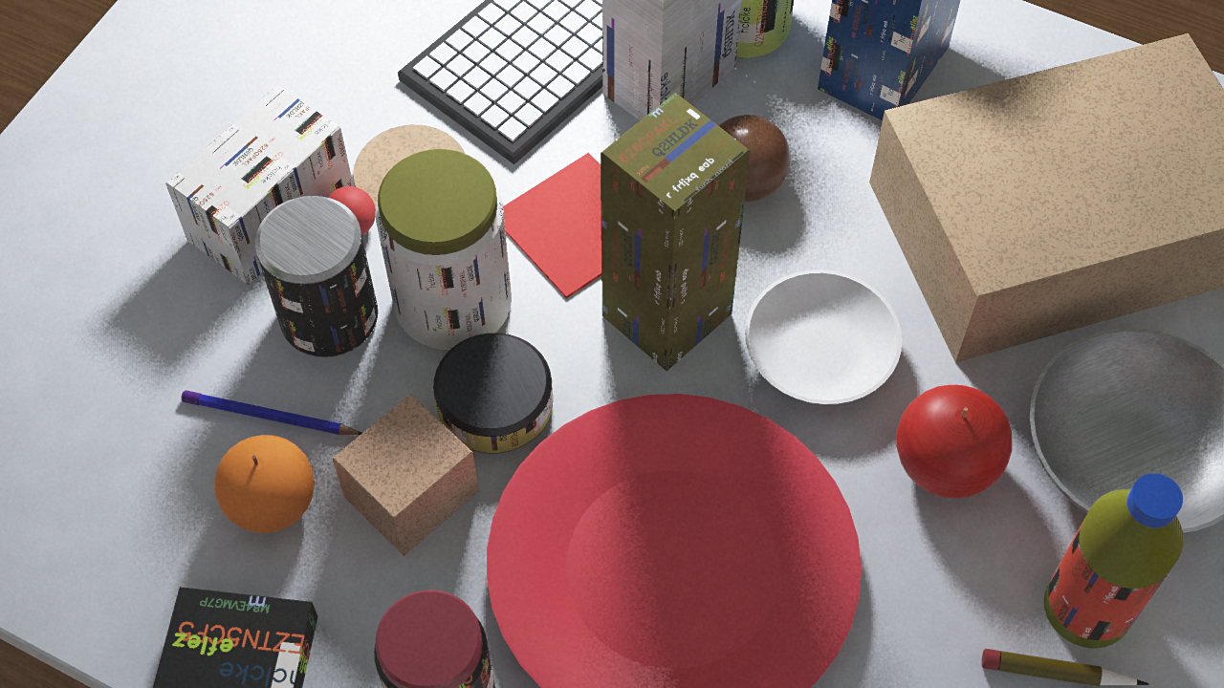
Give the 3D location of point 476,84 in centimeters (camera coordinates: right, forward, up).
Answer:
(-10.9, 139.2, 21.0)

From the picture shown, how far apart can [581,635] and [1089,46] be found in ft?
2.188

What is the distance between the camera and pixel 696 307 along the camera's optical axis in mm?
1236

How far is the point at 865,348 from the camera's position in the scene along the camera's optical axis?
127.9 cm

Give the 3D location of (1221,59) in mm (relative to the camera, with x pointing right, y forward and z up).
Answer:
(848, 2399, 396)

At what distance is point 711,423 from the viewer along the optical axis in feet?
4.057

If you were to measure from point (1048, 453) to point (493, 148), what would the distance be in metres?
0.491

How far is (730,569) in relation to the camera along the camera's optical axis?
3.909 feet

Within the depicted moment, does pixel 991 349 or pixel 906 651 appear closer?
pixel 906 651

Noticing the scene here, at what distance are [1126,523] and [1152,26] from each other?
155.7 cm

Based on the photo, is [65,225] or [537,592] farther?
[65,225]

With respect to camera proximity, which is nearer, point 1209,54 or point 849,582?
point 849,582

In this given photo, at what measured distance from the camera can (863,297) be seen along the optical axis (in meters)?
1.286

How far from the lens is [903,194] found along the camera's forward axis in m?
1.293

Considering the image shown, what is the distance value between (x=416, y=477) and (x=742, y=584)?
235 millimetres

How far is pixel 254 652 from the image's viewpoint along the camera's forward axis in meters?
1.136

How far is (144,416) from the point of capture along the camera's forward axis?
4.125ft
